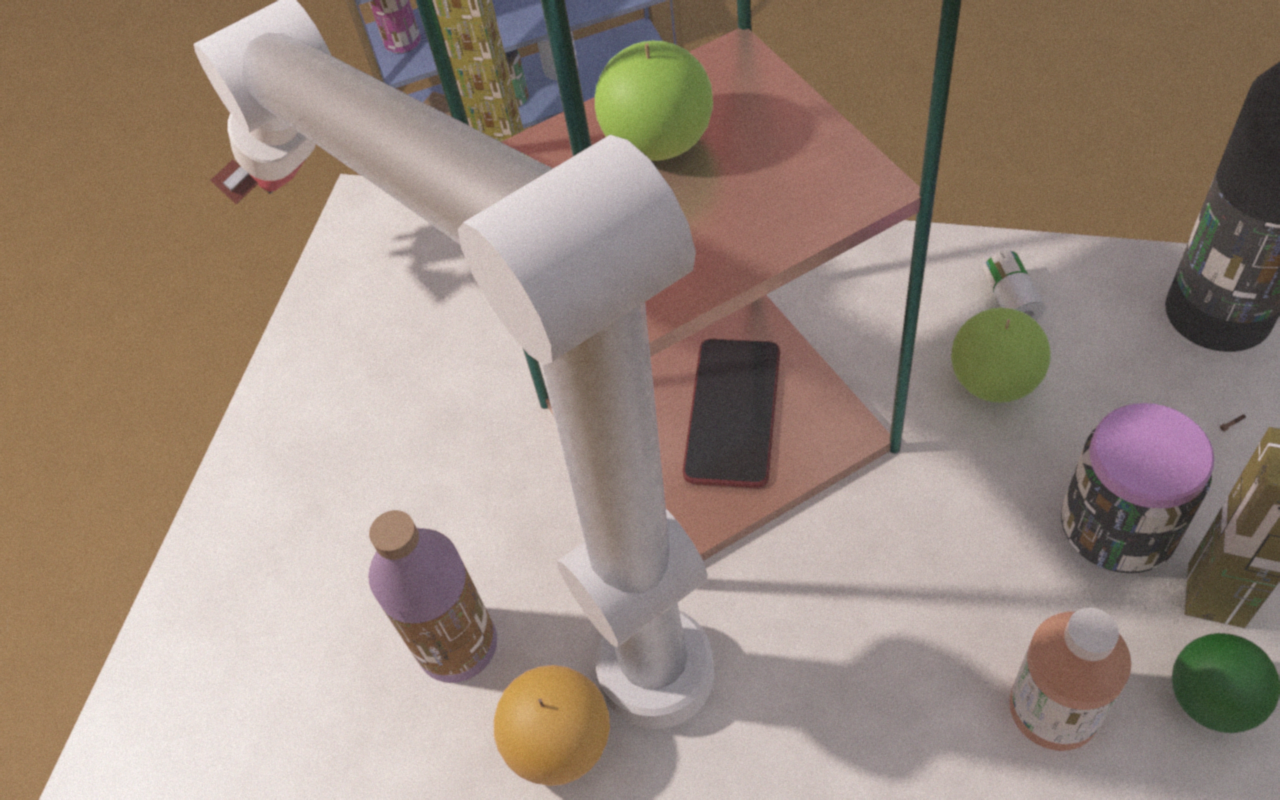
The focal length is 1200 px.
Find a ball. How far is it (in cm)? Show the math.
Pixel: (1226, 683)
Edge pixels: (1226, 633), (1226, 732)
Size in the image = 732 − 633 = 99 px
True size ≈ 6.5 cm
Depth = focal length × true size / size in the image = 1200 × 6.5 / 99 = 78.8 cm
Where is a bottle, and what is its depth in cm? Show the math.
Pixel: (430, 598)
Edge pixels: (387, 616), (468, 573)
Size in the image = √((468 − 387)² + (616 − 573)²) = 92 px
True size ≈ 6.2 cm
Depth = focal length × true size / size in the image = 1200 × 6.2 / 92 = 80.9 cm
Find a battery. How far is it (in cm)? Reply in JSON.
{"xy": [1013, 284], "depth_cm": 103.2}
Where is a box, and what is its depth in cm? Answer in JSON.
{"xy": [1240, 545], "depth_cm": 78.8}
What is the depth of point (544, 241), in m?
0.45
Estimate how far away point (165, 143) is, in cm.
231.4
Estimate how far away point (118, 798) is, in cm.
88.8
